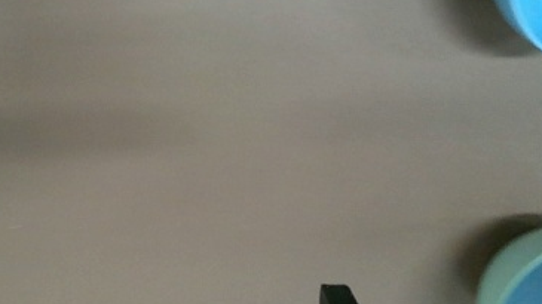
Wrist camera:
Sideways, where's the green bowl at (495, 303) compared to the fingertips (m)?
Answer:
0.225 meters to the right
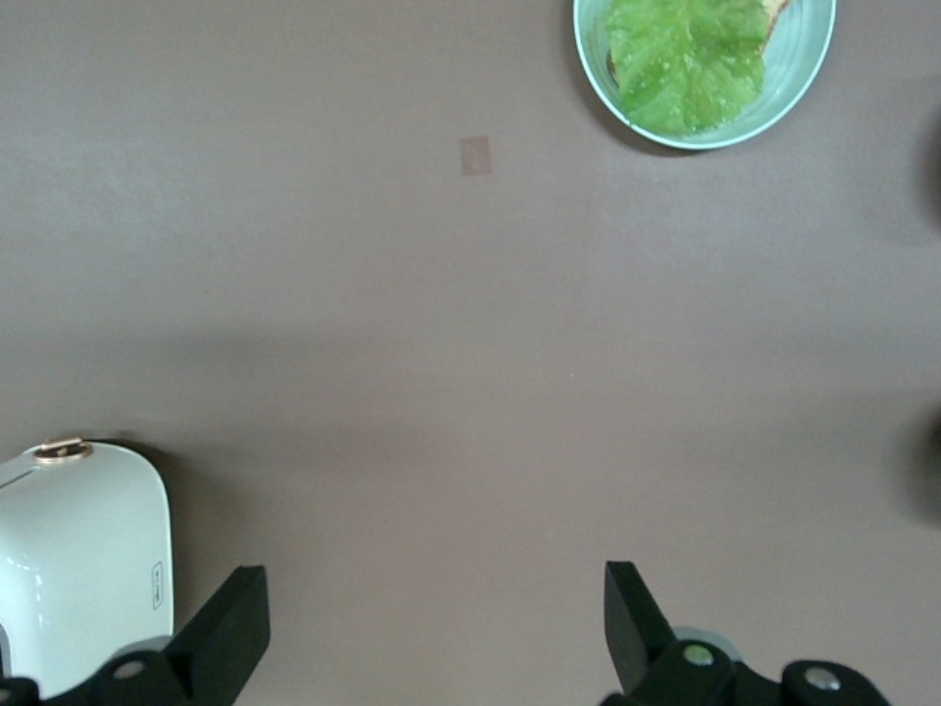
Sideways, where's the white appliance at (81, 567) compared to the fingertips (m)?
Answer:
0.268 meters to the left
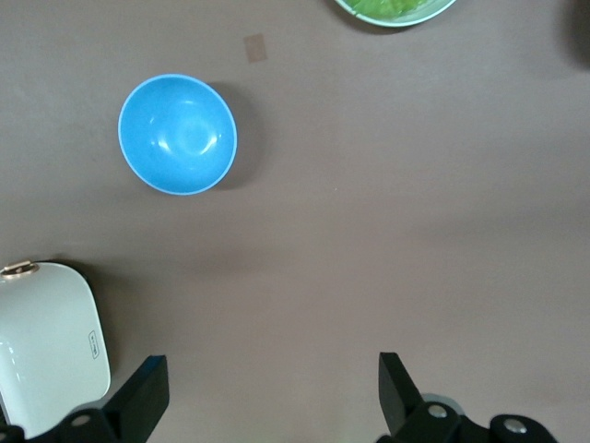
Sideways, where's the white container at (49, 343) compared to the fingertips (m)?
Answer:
0.283 meters to the left
